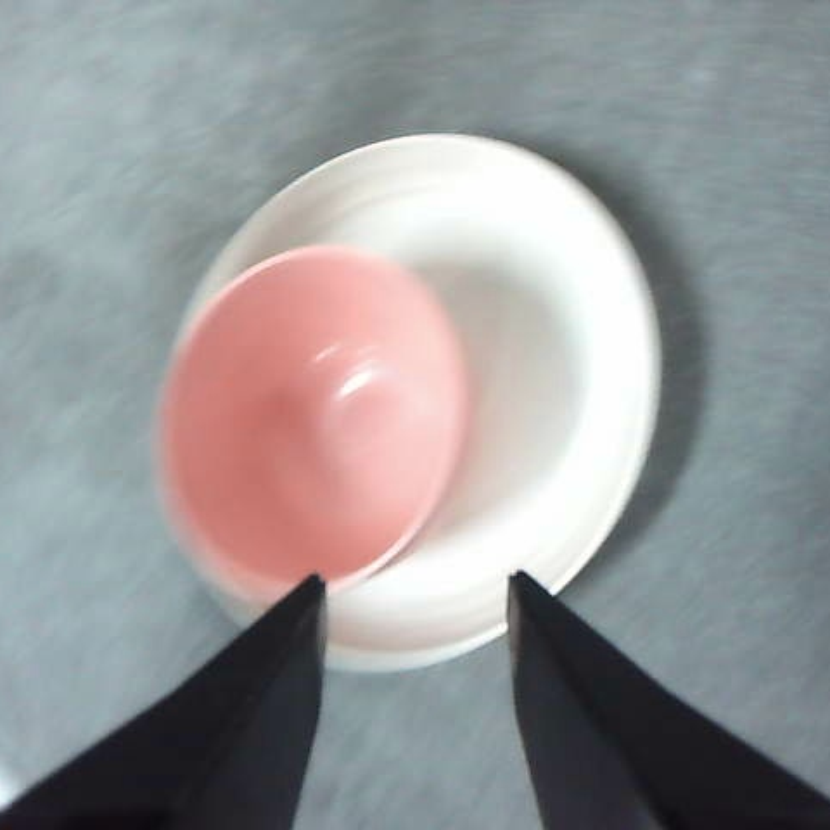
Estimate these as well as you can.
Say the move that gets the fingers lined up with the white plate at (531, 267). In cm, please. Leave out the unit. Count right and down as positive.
+4.3, -1.8
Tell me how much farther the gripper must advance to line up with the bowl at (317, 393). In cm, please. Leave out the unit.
19.1
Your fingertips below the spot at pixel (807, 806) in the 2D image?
no
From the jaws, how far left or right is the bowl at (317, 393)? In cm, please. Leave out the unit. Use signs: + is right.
-3.9
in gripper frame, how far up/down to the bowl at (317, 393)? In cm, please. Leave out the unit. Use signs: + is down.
+3.4
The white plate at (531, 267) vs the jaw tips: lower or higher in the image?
higher
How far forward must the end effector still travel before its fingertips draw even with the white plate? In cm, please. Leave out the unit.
18.4
